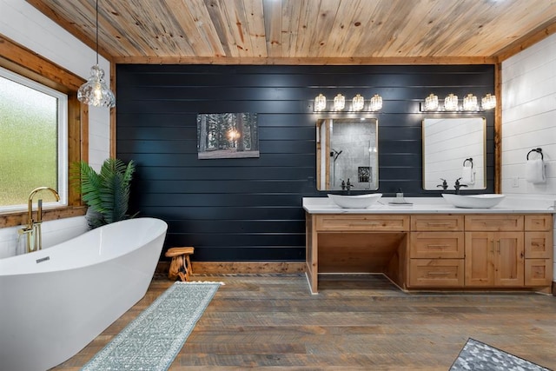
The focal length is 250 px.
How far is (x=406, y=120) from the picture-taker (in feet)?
9.88

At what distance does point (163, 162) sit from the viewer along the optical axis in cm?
300

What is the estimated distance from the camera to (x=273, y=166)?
119 inches

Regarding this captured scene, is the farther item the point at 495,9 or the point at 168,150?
the point at 168,150

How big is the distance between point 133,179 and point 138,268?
1307 millimetres

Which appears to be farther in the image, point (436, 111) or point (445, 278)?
point (436, 111)

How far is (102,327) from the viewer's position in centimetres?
183

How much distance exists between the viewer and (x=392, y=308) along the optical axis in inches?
87.7

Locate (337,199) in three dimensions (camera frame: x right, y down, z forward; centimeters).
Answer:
(60, 14, 254)

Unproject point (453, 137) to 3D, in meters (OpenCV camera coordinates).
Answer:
(2.05, -0.56, 2.97)

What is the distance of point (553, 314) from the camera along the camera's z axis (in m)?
2.11

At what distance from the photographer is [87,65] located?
2.67 meters

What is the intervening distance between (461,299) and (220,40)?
3.49 metres

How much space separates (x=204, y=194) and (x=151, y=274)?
1.02m

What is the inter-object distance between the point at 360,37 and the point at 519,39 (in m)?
1.67

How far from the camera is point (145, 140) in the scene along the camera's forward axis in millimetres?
3002

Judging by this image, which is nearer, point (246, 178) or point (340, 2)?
point (340, 2)

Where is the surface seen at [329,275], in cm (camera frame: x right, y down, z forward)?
(61, 106, 297)

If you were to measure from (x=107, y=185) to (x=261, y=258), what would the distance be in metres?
1.85

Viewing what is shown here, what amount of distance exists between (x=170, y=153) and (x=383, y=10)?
2586 mm

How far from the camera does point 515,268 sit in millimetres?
2424
